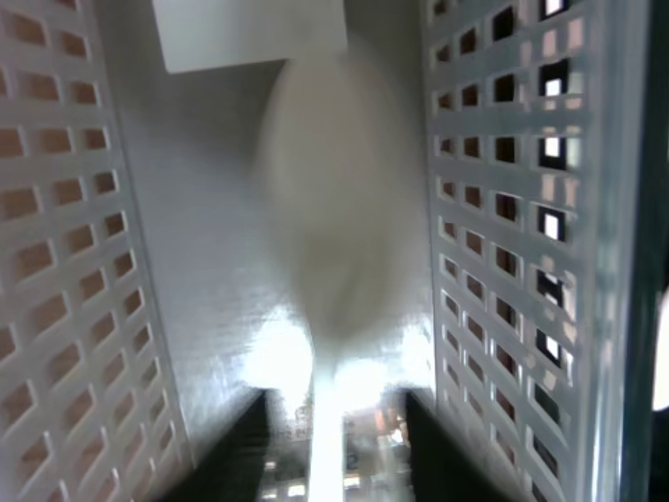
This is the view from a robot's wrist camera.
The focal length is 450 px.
Query: Pixel (643, 71) closer than pixel (305, 81)?
[a] No [b] Yes
Result: b
Query: Which has the larger depth value, pixel (615, 85) or pixel (448, 36)?
[a] pixel (448, 36) [b] pixel (615, 85)
Result: a
Query: Does the camera see pixel (563, 393) from a shorter distance than pixel (377, 458)?
[a] Yes [b] No
Result: a
Query: How far is pixel (609, 473) from me, looking through this camera?
[a] 87 mm [b] 195 mm [c] 130 mm
Result: a
Query: How far is pixel (615, 85) from pixel (377, 458)?
[a] 251 mm [b] 166 mm
Result: b
